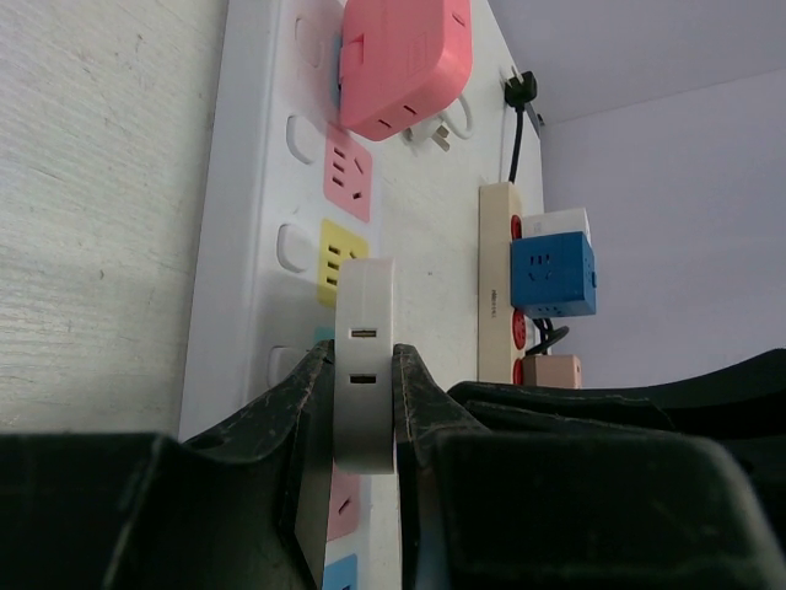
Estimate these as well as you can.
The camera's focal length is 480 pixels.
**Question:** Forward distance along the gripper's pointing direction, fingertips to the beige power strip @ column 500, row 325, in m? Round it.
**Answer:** I'd say 0.16 metres.

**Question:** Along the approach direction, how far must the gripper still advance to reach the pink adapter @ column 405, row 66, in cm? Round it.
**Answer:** Roughly 9 centimetres ahead of the tips.

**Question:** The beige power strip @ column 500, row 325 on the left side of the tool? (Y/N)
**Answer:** N

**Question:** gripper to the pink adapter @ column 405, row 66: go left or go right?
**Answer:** That's right.

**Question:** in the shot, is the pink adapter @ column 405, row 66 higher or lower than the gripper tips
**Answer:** In the shot, the pink adapter @ column 405, row 66 appears higher than the gripper tips.

